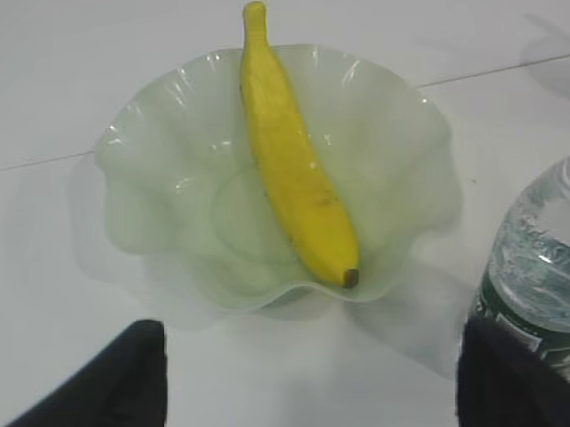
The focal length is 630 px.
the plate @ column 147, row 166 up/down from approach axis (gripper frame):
Down by 2.1 in.
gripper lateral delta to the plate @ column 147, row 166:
Left by 4.0 in.
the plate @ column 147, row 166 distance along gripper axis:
11.1 in.
